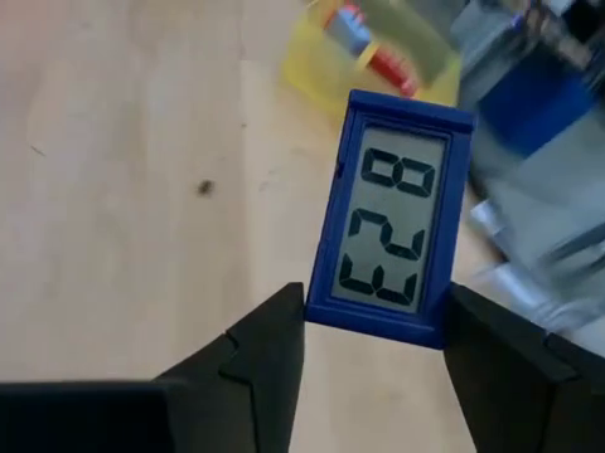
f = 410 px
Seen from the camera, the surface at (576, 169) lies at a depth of 12 ft.
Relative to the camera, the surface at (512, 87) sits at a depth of 10 ft.
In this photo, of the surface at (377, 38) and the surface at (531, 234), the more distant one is the surface at (531, 234).
